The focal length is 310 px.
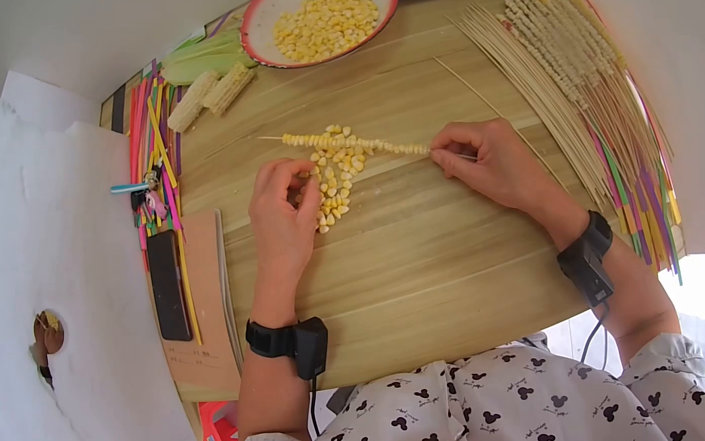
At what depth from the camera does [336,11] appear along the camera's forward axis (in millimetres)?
351

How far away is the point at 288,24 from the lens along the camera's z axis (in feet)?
1.239

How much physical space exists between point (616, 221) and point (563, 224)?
0.122 m

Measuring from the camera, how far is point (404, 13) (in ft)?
1.170

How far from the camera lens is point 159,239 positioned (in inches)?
15.75

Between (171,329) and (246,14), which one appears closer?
(246,14)

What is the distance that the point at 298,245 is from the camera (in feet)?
1.024

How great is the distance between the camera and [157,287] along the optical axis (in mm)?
398

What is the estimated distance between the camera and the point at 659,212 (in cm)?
24.8

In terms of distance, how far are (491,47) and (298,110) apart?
0.264 meters

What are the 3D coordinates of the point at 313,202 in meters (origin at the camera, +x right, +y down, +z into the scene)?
(-0.042, -0.019, 0.334)

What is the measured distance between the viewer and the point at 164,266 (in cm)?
39.3

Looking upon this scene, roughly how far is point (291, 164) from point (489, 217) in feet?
0.732

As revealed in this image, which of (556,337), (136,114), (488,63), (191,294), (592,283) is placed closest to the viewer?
(592,283)

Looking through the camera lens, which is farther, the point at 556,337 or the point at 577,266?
the point at 556,337

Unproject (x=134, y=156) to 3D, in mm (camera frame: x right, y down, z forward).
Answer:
(-358, -110, 414)

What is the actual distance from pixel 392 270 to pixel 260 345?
0.167 metres

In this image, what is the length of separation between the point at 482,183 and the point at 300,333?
9.29 inches

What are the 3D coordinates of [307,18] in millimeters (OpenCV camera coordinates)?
(-64, -281, 365)

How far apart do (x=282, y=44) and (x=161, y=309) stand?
421mm

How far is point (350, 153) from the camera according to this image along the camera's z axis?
14.02 inches

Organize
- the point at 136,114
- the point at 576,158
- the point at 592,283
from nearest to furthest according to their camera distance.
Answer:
the point at 592,283 < the point at 576,158 < the point at 136,114
